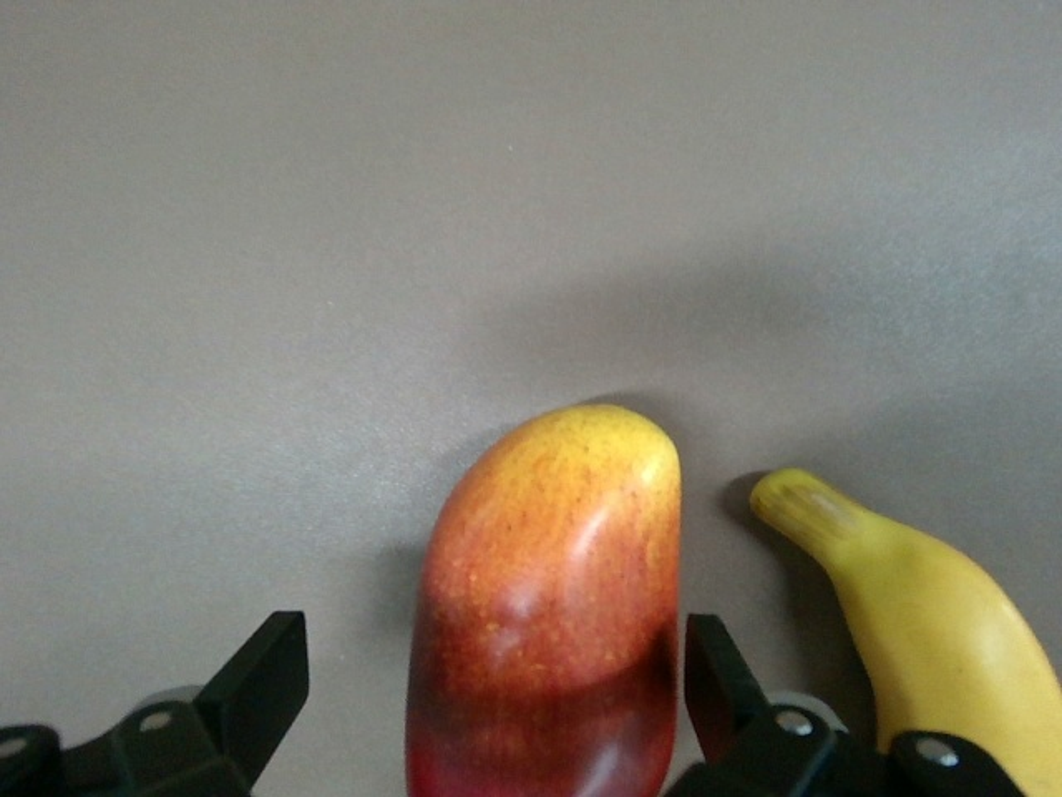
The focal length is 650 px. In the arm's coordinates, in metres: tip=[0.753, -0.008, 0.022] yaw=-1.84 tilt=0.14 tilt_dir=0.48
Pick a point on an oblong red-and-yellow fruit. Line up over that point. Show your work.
Oblong red-and-yellow fruit: pixel (548, 616)
Spot straight below the gripper: (495, 648)
Error right in the image ~ 0.016 m
Error up in the image ~ 0.018 m
Image right, in the arm's axes = (cos(yaw), sin(yaw)) = (cos(-1.84), sin(-1.84)) = (-0.266, -0.964)
Image up, in the arm's axes = (-sin(yaw), cos(yaw)) = (0.964, -0.266)
Move = error right * image right + error up * image up = 0.016 * (-0.266, -0.964) + 0.018 * (0.964, -0.266) = (0.013, -0.020) m
Target = tip + move = (0.753, -0.008) + (0.013, -0.020) = (0.766, -0.028) m
Length of the move = sqrt(0.013**2 + (-0.020)**2) = 0.024 m
Lined up already (within 0.02 m)? 0.024 >= 0.02, so no
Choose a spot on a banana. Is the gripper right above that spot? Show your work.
Banana: pixel (921, 623)
Spot straight below the gripper: (495, 648)
Error right in the image ~ 0.102 m
Error up in the image ~ 0.010 m
Image right, in the arm's axes = (cos(yaw), sin(yaw)) = (cos(-1.84), sin(-1.84)) = (-0.266, -0.964)
Image up, in the arm's axes = (-sin(yaw), cos(yaw)) = (0.964, -0.266)
Move = error right * image right + error up * image up = 0.102 * (-0.266, -0.964) + 0.010 * (0.964, -0.266) = (-0.017, -0.101) m
Target = tip + move = (0.753, -0.008) + (-0.017, -0.101) = (0.736, -0.109) m
Length of the move = sqrt((-0.017)**2 + (-0.101)**2) = 0.102 m
Lined up (within 0.02 m)? 0.102 >= 0.02, so no
